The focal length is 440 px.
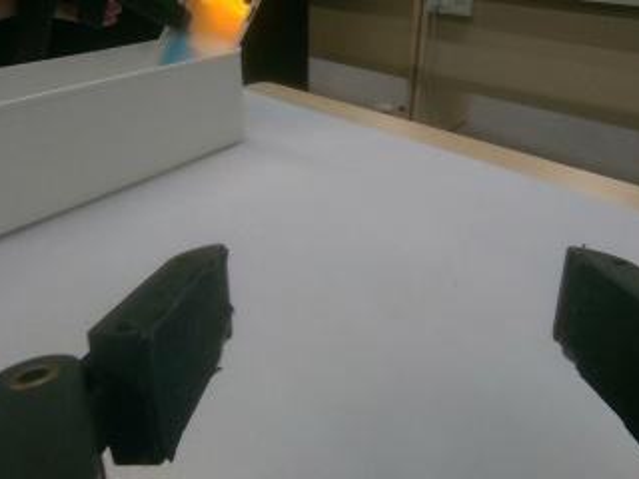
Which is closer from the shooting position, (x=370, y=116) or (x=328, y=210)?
(x=328, y=210)

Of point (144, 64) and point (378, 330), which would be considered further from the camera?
point (144, 64)

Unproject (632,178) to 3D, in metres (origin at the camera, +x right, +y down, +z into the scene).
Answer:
(1.274, -0.249, 1.665)

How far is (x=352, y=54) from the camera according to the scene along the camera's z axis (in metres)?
1.912

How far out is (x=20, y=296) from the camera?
0.291 m

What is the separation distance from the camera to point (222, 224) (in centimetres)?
35.0

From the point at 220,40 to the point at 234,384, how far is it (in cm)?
35.0

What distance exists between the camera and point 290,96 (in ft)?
2.201

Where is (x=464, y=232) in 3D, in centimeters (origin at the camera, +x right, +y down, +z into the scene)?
(11.3, -0.5, 33.0)

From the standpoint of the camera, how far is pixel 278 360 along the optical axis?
9.46 inches

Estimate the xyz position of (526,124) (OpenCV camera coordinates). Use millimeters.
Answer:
(1057, -587, 2136)

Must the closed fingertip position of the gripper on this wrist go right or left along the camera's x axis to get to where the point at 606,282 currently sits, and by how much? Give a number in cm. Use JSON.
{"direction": "right", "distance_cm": 3.7}

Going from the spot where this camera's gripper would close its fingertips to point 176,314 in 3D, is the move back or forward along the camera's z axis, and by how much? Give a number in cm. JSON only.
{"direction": "back", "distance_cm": 3.9}

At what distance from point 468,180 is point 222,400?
28.9cm

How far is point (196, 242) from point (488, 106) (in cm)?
230.3

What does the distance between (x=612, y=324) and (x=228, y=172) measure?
1.241 ft

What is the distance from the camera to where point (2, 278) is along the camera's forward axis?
1.003 feet

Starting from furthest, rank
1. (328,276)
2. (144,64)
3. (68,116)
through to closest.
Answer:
(144,64) → (68,116) → (328,276)

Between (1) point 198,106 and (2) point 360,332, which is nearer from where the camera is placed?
(2) point 360,332

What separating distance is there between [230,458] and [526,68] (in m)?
1.600

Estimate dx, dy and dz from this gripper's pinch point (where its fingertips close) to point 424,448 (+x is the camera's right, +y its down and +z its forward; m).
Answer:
(0.031, 0.090, 0.085)

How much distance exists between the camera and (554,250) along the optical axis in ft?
1.010

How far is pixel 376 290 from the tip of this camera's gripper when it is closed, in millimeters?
174

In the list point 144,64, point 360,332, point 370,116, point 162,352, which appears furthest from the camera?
point 370,116

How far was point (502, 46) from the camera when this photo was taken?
145.3cm

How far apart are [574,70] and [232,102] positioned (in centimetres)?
134.1

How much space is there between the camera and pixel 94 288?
0.969 feet
